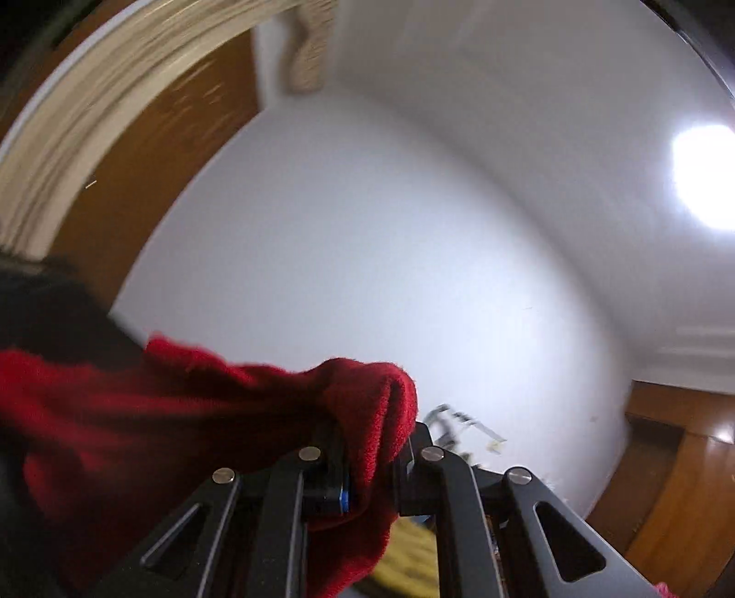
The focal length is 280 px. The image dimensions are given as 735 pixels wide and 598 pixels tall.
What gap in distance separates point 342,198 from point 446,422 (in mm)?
1756

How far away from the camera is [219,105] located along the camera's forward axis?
133.1cm

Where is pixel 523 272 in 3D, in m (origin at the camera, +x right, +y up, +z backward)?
(1.312, 0.456, -2.167)

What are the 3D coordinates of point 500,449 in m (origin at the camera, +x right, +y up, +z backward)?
(1.146, -1.096, -2.149)

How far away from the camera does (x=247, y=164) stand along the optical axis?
163.6 centimetres

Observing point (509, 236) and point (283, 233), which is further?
point (509, 236)

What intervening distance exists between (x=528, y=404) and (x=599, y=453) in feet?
6.837

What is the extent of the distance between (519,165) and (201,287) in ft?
8.149

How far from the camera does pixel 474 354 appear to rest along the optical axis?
2.044 m

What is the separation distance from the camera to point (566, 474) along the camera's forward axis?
8.091ft

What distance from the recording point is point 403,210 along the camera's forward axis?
6.226 ft

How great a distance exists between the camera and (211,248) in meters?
1.578

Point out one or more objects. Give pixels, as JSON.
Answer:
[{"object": "red garment", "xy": [138, 414]}, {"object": "yellow-green garment", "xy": [409, 561]}]

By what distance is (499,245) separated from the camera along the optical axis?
210.1 cm

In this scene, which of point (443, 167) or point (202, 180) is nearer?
point (202, 180)

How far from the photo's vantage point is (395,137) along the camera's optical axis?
1.901 meters

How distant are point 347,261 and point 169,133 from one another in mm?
1506
